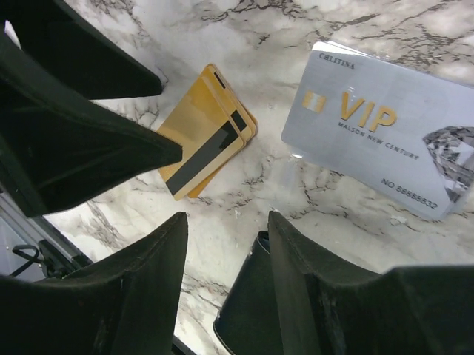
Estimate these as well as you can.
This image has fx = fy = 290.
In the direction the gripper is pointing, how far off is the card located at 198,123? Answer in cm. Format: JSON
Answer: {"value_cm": 7.7}
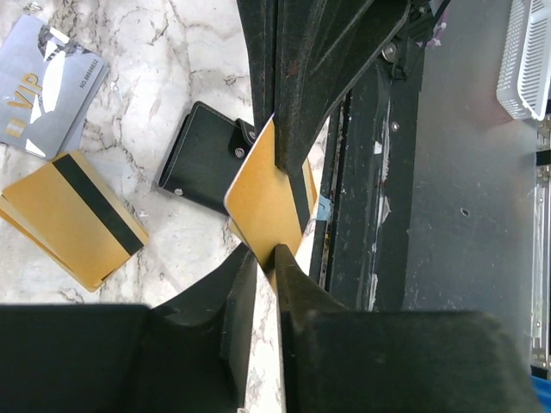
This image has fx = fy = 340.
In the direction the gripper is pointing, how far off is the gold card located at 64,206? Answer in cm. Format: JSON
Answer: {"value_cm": 7.1}
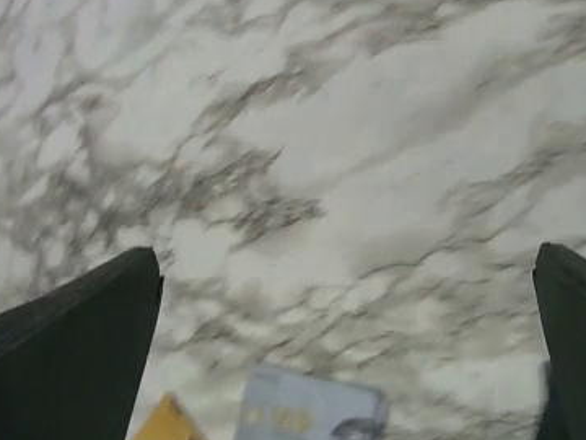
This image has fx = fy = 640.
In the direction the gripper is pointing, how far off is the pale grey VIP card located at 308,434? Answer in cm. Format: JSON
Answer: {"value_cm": 3.0}
